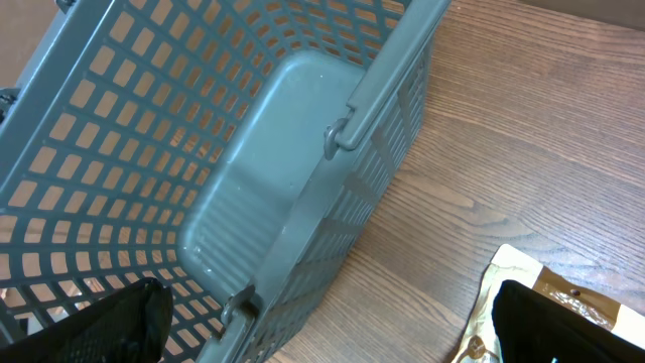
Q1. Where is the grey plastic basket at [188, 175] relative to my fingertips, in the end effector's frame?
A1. 18.4 centimeters left; 11.8 centimeters down; 33.5 centimeters forward

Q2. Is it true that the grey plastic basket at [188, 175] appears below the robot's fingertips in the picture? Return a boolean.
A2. false

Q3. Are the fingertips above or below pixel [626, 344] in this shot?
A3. above

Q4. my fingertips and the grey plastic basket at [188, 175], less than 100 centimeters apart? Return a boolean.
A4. true

